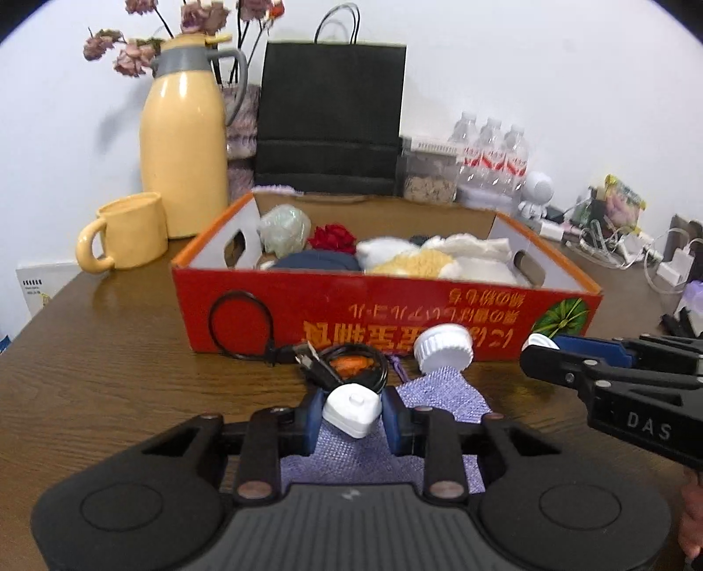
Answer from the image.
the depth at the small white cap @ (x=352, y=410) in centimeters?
14.1 cm
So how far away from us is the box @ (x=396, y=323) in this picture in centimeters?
21.3 cm
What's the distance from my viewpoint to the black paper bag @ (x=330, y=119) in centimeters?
49.3 cm
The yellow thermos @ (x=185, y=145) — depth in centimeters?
35.7 cm
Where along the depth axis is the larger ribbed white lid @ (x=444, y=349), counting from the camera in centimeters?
20.2 cm
